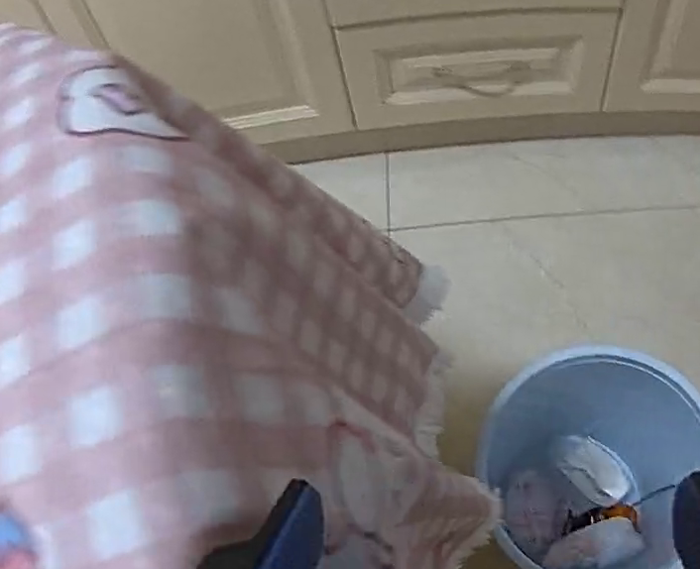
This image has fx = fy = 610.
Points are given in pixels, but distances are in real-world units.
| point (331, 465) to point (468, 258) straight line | 79.8 centimeters |
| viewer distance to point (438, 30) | 79.7 centimeters |
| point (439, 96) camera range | 91.4 centimeters |
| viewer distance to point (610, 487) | 68.3 centimeters |
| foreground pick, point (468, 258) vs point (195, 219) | point (195, 219) |
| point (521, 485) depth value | 71.3 centimeters |
